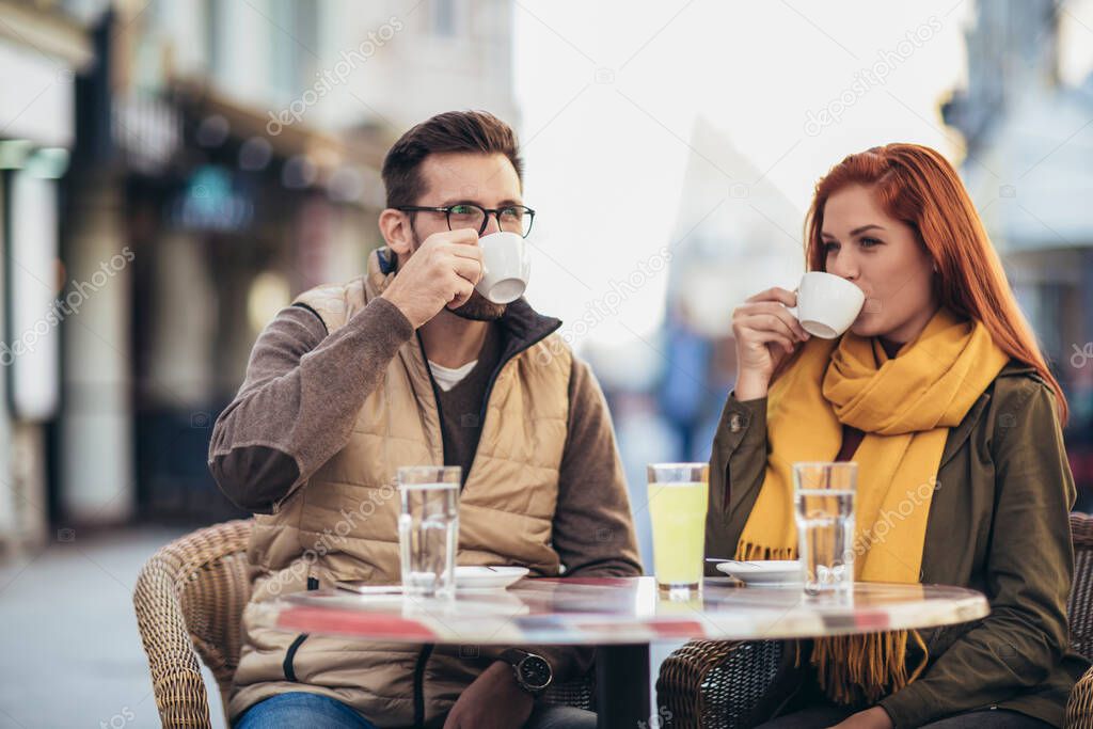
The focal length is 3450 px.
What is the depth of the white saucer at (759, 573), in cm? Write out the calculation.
Edge pixels: (716, 570), (802, 570)
Real size ≈ 8.7 cm
Size in the image = 802 − 716 = 86 px
Distance = focal length × real size / size in the image = 3450 × 8.7 / 86 = 349.0 cm
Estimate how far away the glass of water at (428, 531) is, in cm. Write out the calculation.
Edge pixels: (429, 466), (428, 597)
Real size ≈ 12.7 cm
Size in the image = √((429 − 428)² + (597 − 466)²) = 131 px
Distance = focal length × real size / size in the image = 3450 × 12.7 / 131 = 334.5 cm
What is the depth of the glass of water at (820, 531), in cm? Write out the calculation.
Edge pixels: (824, 462), (824, 596)
Real size ≈ 12.9 cm
Size in the image = 596 − 462 = 134 px
Distance = focal length × real size / size in the image = 3450 × 12.9 / 134 = 332.1 cm
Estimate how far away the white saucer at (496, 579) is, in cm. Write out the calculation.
Edge pixels: (454, 573), (529, 573)
Real size ≈ 7.4 cm
Size in the image = 529 − 454 = 75 px
Distance = focal length × real size / size in the image = 3450 × 7.4 / 75 = 340.4 cm
